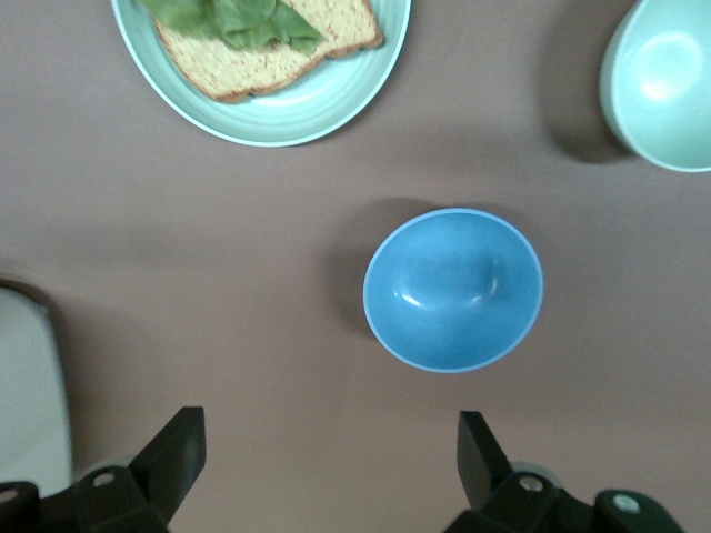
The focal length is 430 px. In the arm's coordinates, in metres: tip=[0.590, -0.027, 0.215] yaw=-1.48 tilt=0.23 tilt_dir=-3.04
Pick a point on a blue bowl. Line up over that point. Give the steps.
Blue bowl: at (452, 288)
Going straight down, the gripper lands at: (345, 262)
Offset right in the picture ≈ 0.091 m
Offset up in the picture ≈ -0.021 m
Picture right, in the arm's axes = (cos(yaw), sin(yaw)) = (cos(-1.48), sin(-1.48)) = (0.091, -0.996)
Picture up, in the arm's axes = (-sin(yaw), cos(yaw)) = (0.996, 0.091)
Move = offset right × picture right + offset up × picture up = 0.091 × (0.091, -0.996) + (-0.021) × (0.996, 0.091) = (-0.013, -0.093) m
Target = tip + move = (0.590, -0.027) + (-0.013, -0.093) = (0.577, -0.120) m
Distance to move = √((-0.013)² + (-0.093)²) = 0.094 m
Lined up before moving (within 0.02 m)? 0.094 ≥ 0.02, so no
